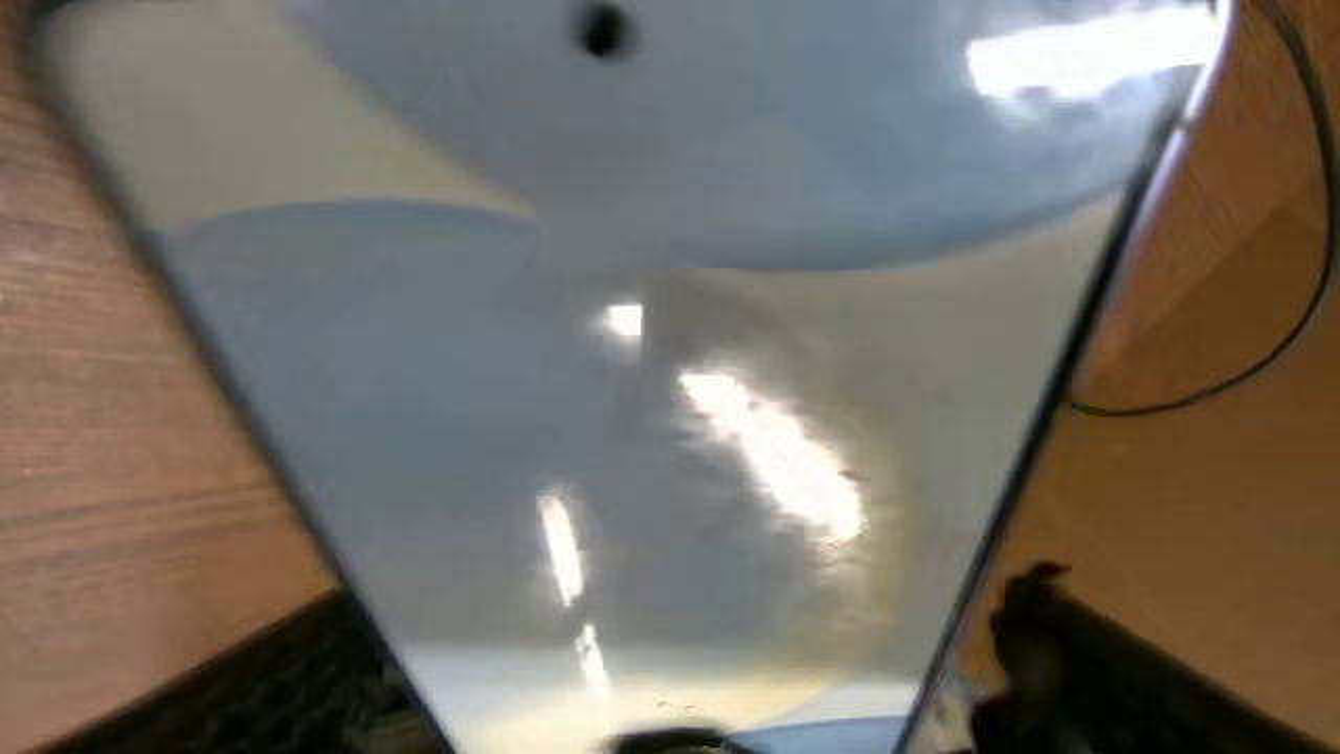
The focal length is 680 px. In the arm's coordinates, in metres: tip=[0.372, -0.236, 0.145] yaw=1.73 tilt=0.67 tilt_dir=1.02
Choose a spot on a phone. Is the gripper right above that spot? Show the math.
Phone: pixel (639, 269)
Spot straight below the gripper: (665, 619)
Gap right in the picture ≈ 0.000 m
Gap up in the picture ≈ 0.060 m
Picture right, in the arm's axes = (cos(yaw), sin(yaw)) = (cos(1.73), sin(1.73)) = (-0.159, 0.987)
Picture up, in the arm's axes = (-sin(yaw), cos(yaw)) = (-0.987, -0.159)
Move = gap right × picture right + gap up × picture up = 0.000 × (-0.159, 0.987) + 0.060 × (-0.987, -0.159) = (-0.059, -0.010) m
New position = tip + move = (0.372, -0.236) + (-0.059, -0.010) = (0.313, -0.246) m
Distance to move = √((-0.059)² + (-0.010)²) = 0.060 m
Lined up (within 0.02 m)? 0.060 ≥ 0.02, so no
